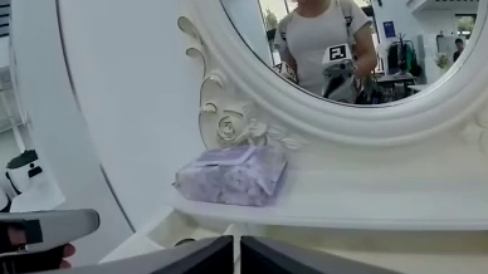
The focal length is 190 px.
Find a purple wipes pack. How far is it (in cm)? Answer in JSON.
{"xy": [232, 175], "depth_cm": 25.2}
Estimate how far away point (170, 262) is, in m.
0.07
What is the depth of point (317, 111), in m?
0.26
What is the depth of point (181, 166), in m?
0.53
